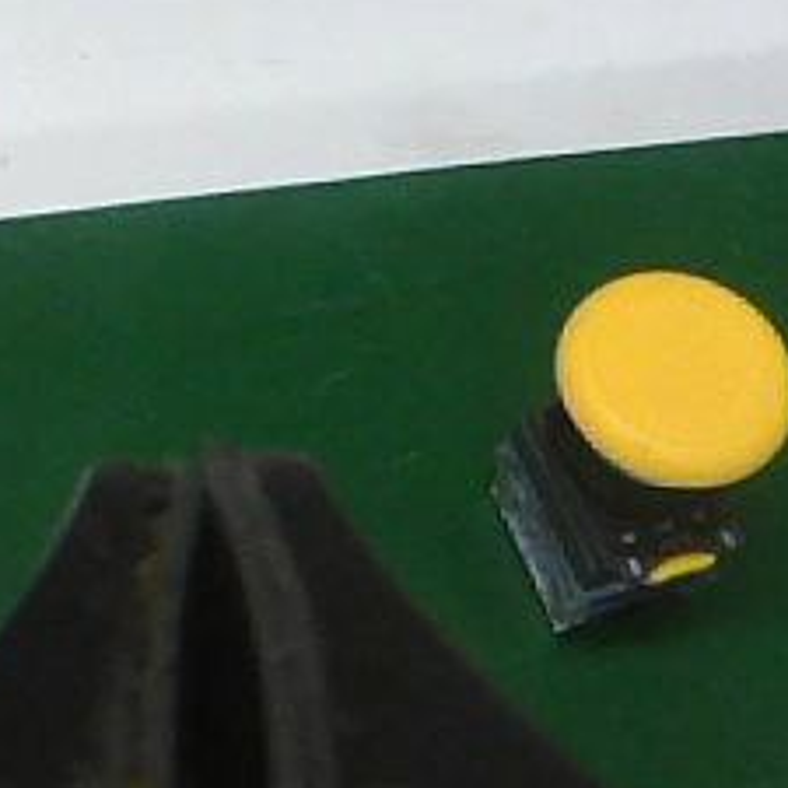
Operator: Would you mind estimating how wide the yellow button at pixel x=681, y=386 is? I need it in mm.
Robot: The physical width of the yellow button at pixel x=681, y=386 comes out to 38 mm.
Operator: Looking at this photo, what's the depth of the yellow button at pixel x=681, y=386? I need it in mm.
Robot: The camera is separated from the yellow button at pixel x=681, y=386 by 275 mm.
